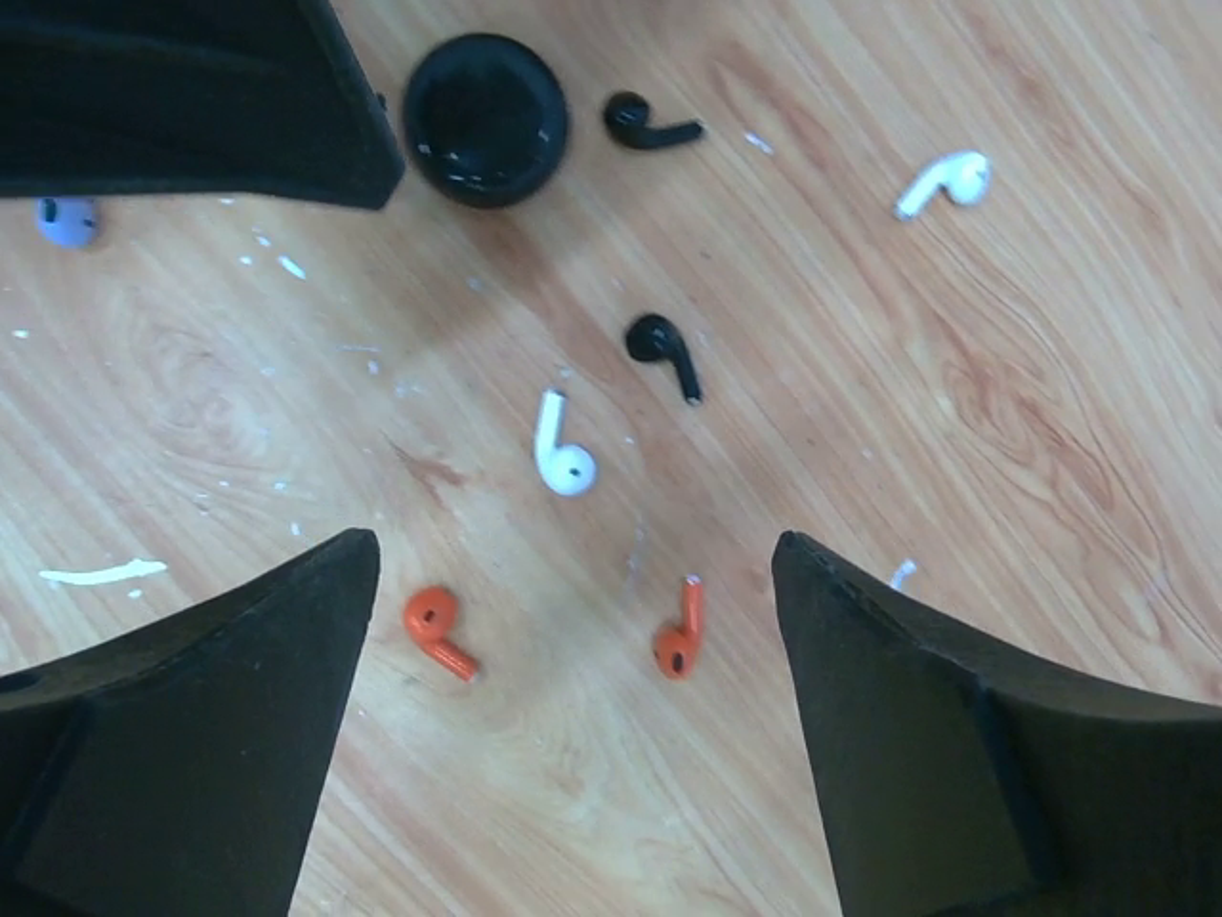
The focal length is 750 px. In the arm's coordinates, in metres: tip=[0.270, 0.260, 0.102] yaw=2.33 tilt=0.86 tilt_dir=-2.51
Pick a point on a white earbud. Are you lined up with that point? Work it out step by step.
White earbud: at (566, 467)
Going straight down, the gripper lands at: (543, 511)
Error right in the image ~ 0.005 m
Error up in the image ~ 0.014 m
Image right, in the arm's axes = (cos(yaw), sin(yaw)) = (cos(2.33), sin(2.33)) = (-0.688, 0.725)
Image up, in the arm's axes = (-sin(yaw), cos(yaw)) = (-0.725, -0.688)
Move = error right * image right + error up * image up = 0.005 * (-0.688, 0.725) + 0.014 * (-0.725, -0.688) = (-0.014, -0.006) m
Target = tip + move = (0.270, 0.260) + (-0.014, -0.006) = (0.256, 0.254) m
Length of the move = sqrt((-0.014)**2 + (-0.006)**2) = 0.015 m
Lined up (within 0.02 m)? 0.015 < 0.02, so yes
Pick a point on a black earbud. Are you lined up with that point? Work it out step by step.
Black earbud: at (625, 113)
Going straight down, the gripper lands at: (543, 511)
Error right in the image ~ 0.023 m
Error up in the image ~ 0.123 m
Image right, in the arm's axes = (cos(yaw), sin(yaw)) = (cos(2.33), sin(2.33)) = (-0.688, 0.725)
Image up, in the arm's axes = (-sin(yaw), cos(yaw)) = (-0.725, -0.688)
Move = error right * image right + error up * image up = 0.023 * (-0.688, 0.725) + 0.123 * (-0.725, -0.688) = (-0.105, -0.068) m
Target = tip + move = (0.270, 0.260) + (-0.105, -0.068) = (0.165, 0.192) m
Length of the move = sqrt((-0.105)**2 + (-0.068)**2) = 0.125 m
Lined up (within 0.02 m)? 0.125 >= 0.02, so no
